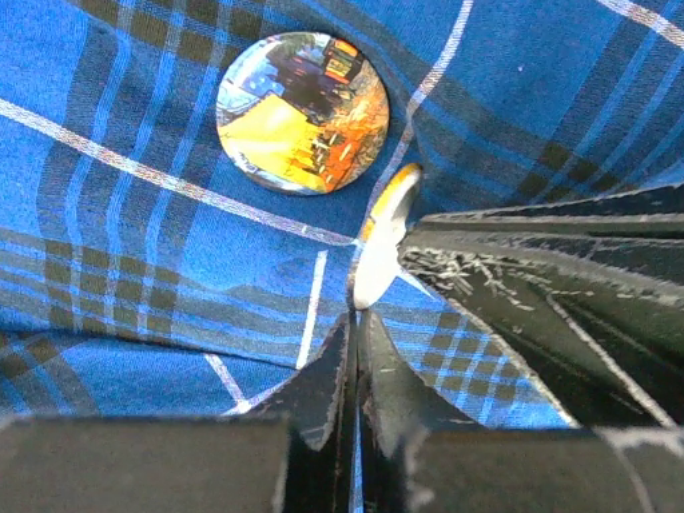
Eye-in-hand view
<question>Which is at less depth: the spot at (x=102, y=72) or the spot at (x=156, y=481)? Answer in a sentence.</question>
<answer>The nearer one is the spot at (x=156, y=481).</answer>
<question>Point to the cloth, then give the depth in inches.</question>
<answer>(x=88, y=233), 6 inches</answer>
